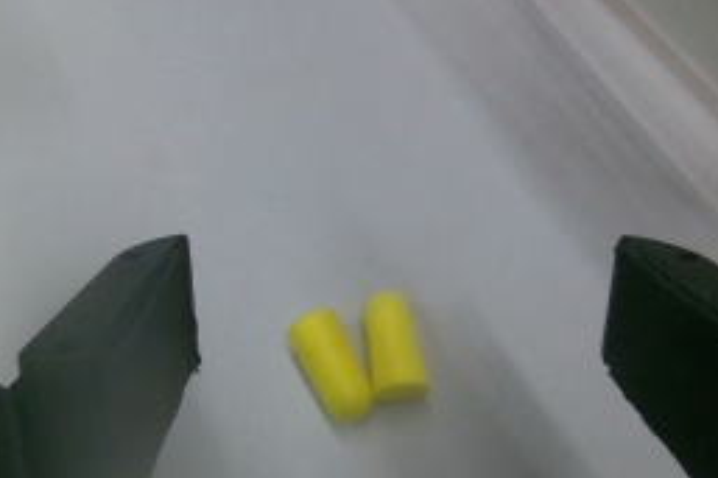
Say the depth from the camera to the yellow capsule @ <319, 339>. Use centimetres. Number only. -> 14.0
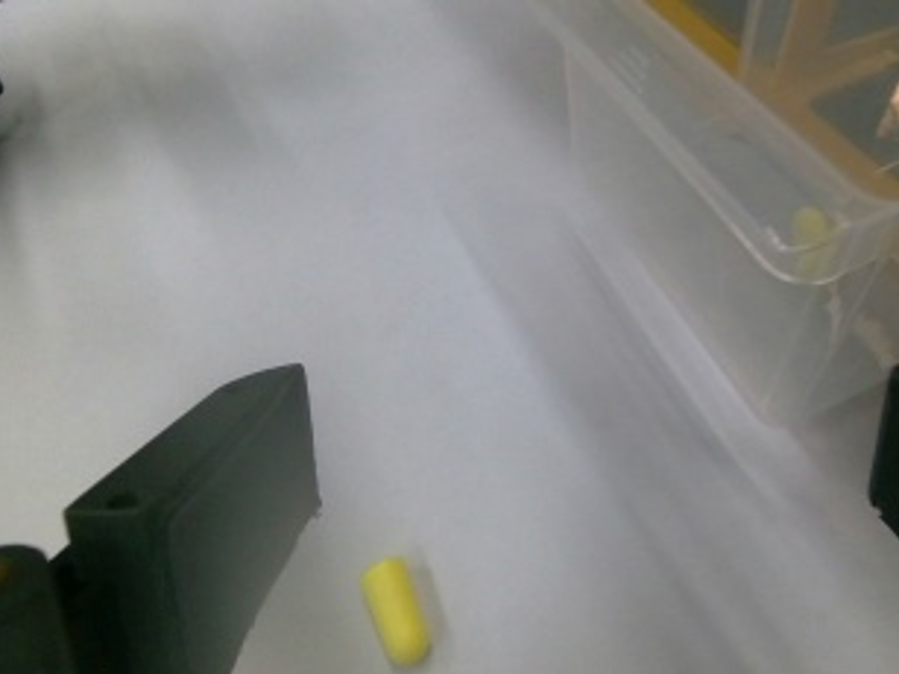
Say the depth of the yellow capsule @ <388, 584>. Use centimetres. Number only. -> 16.3
